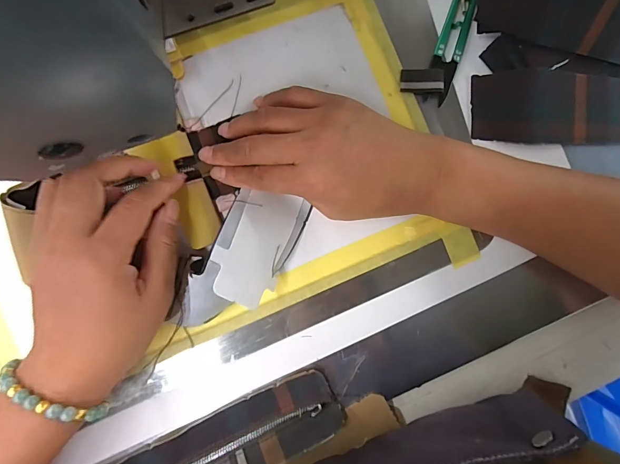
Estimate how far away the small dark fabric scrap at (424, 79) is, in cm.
28.9
